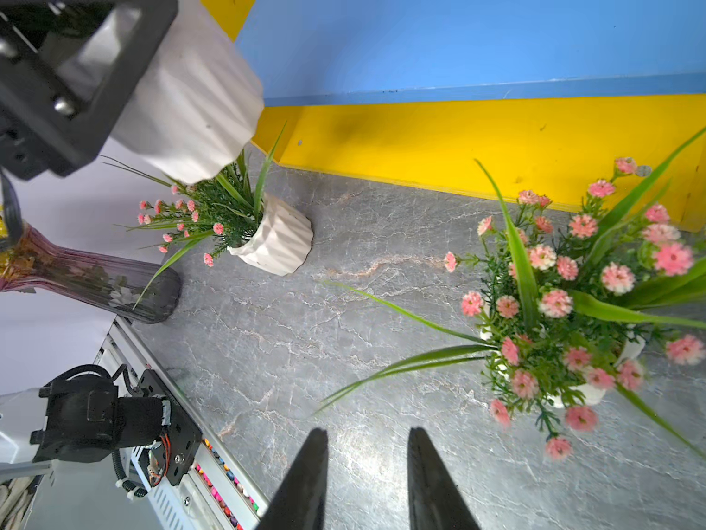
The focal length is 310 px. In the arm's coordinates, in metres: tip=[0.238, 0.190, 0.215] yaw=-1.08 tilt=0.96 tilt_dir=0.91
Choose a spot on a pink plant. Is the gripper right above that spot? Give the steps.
Pink plant: at (581, 308)
Spot straight below the gripper: (490, 423)
Offset right in the picture ≈ 0.068 m
Offset up in the picture ≈ 0.050 m
Picture right, in the arm's axes = (cos(yaw), sin(yaw)) = (cos(-1.08), sin(-1.08)) = (0.471, -0.882)
Picture up, in the arm's axes = (-sin(yaw), cos(yaw)) = (0.882, 0.471)
Move = offset right × picture right + offset up × picture up = 0.068 × (0.471, -0.882) + 0.050 × (0.882, 0.471) = (0.076, -0.036) m
New position = tip + move = (0.238, 0.190) + (0.076, -0.036) = (0.314, 0.154) m
Distance to move = √(0.076² + (-0.036)²) = 0.084 m
Lined up (within 0.02 m)? 0.084 ≥ 0.02, so no
